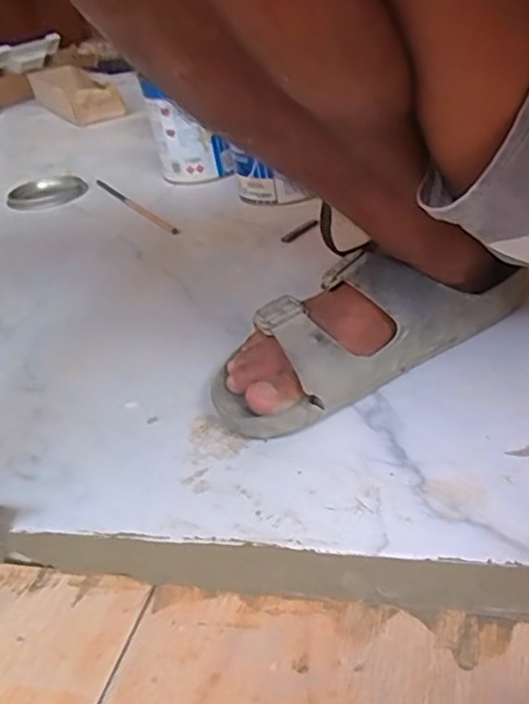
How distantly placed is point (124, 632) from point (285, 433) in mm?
149

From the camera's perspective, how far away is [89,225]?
815mm

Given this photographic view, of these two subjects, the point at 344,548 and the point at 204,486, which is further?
the point at 204,486

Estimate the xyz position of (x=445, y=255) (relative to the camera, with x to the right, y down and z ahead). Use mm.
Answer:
(122, -63, 416)

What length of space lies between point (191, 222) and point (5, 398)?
340mm

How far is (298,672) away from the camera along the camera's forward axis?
29.0 centimetres

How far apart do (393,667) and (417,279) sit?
24.2cm

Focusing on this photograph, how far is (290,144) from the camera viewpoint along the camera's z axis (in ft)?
1.000

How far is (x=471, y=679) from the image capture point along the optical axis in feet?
0.882

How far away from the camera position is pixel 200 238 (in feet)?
2.358

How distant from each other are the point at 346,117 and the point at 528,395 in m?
0.231

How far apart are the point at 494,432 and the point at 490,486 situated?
4.7 cm

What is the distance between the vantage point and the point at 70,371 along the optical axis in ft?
1.679

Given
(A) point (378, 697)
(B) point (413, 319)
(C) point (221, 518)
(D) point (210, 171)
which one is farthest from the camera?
(D) point (210, 171)

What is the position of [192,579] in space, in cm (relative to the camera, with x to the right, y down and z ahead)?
(-3.9, 12.7, 34.5)

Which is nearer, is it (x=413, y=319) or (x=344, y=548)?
(x=344, y=548)

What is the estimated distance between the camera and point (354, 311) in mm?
422

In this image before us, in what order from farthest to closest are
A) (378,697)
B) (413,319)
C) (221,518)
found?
(413,319) > (221,518) > (378,697)

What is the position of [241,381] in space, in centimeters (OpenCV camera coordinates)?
(-1.4, 2.1, 43.0)

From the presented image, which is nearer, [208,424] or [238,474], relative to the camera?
[238,474]

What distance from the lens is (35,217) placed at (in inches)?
34.47

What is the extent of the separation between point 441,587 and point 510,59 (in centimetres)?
24.6

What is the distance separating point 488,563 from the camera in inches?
11.53
